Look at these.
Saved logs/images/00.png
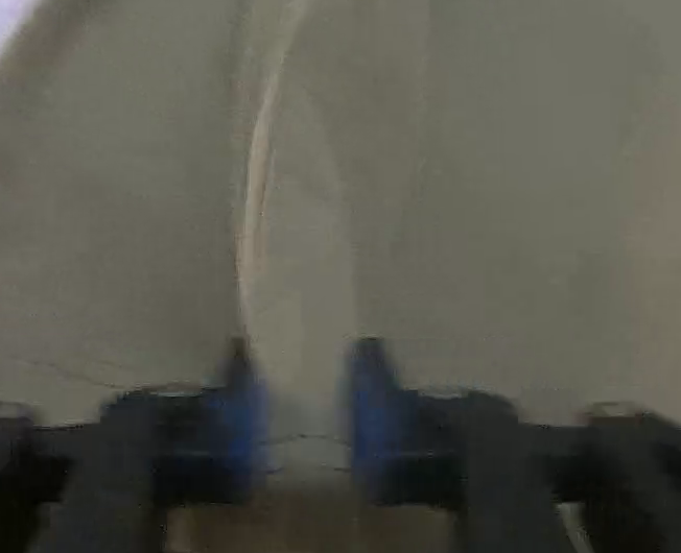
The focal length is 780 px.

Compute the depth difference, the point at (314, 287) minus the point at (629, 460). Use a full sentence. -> From the camera, the point at (314, 287) is more distant than the point at (629, 460) by 2.6 inches.
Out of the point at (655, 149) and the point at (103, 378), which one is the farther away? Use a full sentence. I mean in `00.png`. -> Ranking the point at (655, 149) and the point at (103, 378) by depth, the farther comes out as the point at (655, 149).
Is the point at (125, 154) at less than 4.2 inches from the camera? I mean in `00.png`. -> nope
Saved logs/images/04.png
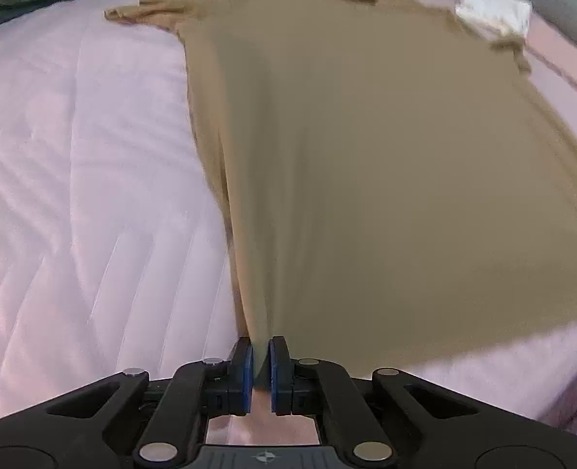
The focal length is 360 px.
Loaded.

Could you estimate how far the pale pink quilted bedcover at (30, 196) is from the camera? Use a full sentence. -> The estimated depth of the pale pink quilted bedcover at (30, 196) from the camera is 7.7 inches.
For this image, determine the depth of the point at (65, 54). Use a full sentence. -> The distance between the lens and the point at (65, 54) is 13.1 inches.
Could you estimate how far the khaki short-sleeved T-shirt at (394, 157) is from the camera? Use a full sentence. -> Along the camera's viewing axis, the khaki short-sleeved T-shirt at (394, 157) is 9.8 inches out.
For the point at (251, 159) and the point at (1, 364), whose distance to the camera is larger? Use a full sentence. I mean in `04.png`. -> Out of the point at (251, 159) and the point at (1, 364), the one further from the camera is the point at (251, 159).
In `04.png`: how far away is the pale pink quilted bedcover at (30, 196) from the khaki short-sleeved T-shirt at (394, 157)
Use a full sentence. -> The distance from the khaki short-sleeved T-shirt at (394, 157) to the pale pink quilted bedcover at (30, 196) is 9.9 inches.
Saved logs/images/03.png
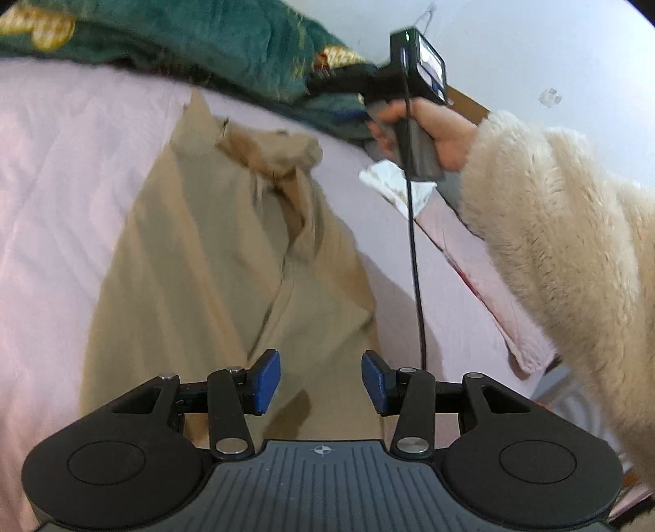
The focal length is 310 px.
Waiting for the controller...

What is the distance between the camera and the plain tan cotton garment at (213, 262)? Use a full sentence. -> The camera is separated from the plain tan cotton garment at (213, 262) by 8.3 inches.
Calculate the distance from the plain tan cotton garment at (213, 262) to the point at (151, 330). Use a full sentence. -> The estimated distance from the point at (151, 330) to the plain tan cotton garment at (213, 262) is 3.0 inches.
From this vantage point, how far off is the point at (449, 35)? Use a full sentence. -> From the lens, the point at (449, 35) is about 42.9 inches away.
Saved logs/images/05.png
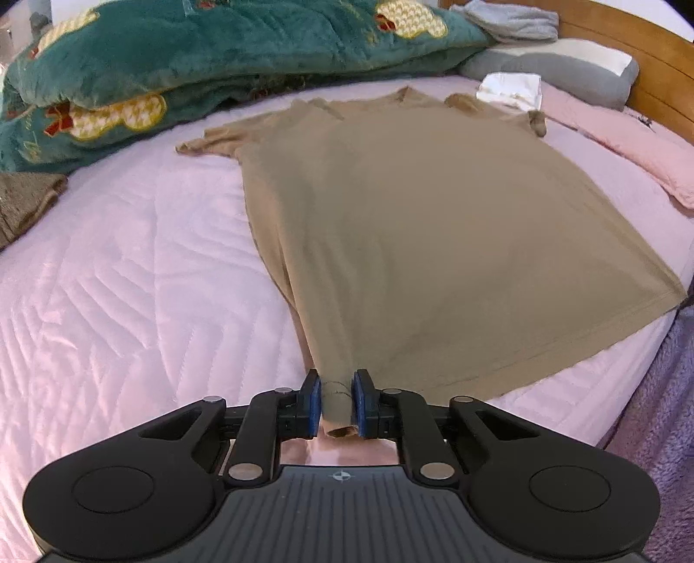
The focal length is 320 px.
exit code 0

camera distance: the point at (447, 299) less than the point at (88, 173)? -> yep
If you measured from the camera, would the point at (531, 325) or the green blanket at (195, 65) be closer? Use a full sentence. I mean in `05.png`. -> Of the point at (531, 325) and the green blanket at (195, 65), nearest the camera position is the point at (531, 325).
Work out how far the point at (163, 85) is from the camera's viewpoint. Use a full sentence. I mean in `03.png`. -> The camera's distance to the point at (163, 85) comes out to 18.4 inches.
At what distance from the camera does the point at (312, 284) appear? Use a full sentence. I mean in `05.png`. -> Measured from the camera, the point at (312, 284) is 7.9 inches away.
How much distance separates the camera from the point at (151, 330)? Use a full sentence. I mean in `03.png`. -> As far as I can tell, the point at (151, 330) is 5.8 inches from the camera.
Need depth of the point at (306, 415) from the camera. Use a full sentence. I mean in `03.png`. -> The z-distance from the camera to the point at (306, 415) is 7.1 inches.
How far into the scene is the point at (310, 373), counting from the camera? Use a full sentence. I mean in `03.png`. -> The camera sees the point at (310, 373) at a depth of 8.0 inches.
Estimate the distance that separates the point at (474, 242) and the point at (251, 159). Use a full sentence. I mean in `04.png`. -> The segment joining the point at (474, 242) and the point at (251, 159) has a length of 6.0 inches.
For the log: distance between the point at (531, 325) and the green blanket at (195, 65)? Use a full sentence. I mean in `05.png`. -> The real-world distance between the point at (531, 325) and the green blanket at (195, 65) is approximately 27.4 inches.
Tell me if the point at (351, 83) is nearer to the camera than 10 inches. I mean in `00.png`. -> yep
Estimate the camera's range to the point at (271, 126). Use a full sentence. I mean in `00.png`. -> The z-distance from the camera to the point at (271, 126) is 6.0 inches.
